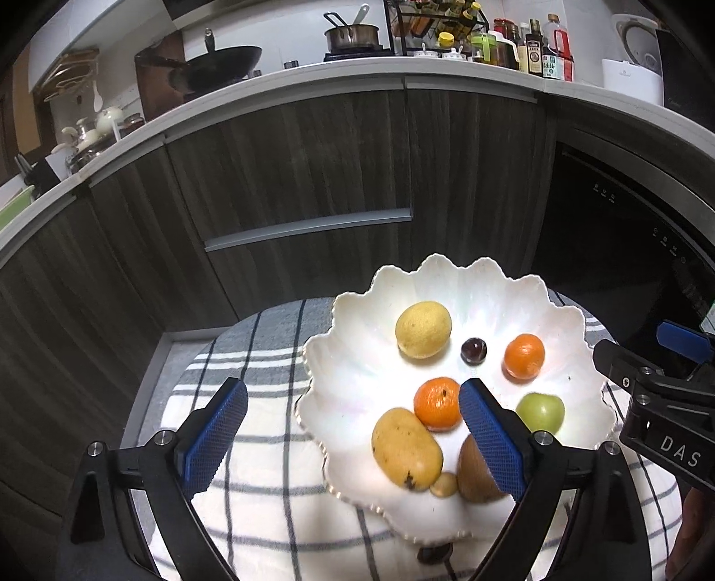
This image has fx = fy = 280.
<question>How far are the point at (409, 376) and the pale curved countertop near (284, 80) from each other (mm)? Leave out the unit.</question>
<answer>595</answer>
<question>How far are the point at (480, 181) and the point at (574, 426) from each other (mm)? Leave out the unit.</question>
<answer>636</answer>
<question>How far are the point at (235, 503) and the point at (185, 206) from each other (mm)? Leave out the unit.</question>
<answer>712</answer>
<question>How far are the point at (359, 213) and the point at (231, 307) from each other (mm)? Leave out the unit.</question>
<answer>530</answer>
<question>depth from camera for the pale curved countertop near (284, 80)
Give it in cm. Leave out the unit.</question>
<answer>44.7</answer>
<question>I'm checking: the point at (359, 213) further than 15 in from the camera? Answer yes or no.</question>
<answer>Yes</answer>
